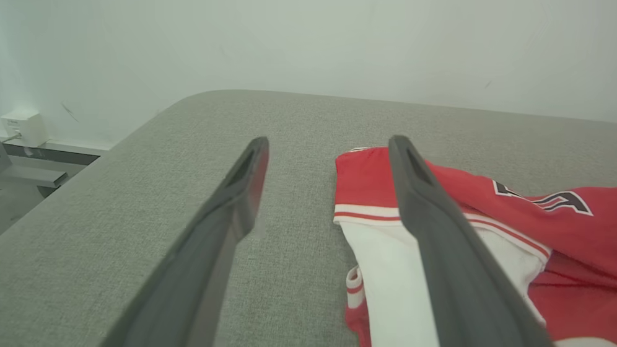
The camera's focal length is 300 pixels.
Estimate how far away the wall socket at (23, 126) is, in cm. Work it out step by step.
Actual span ≈ 10.9 cm
Edge pixels: (18, 110), (31, 146)
Span in the image = √((31 - 18)² + (146 - 110)²) = 38 px
Depth = focal length × actual span / span in the image = 300 × 10.9 / 38 = 86.1 cm
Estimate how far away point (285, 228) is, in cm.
25.4
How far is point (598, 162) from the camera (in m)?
0.356
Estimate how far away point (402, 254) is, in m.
0.212
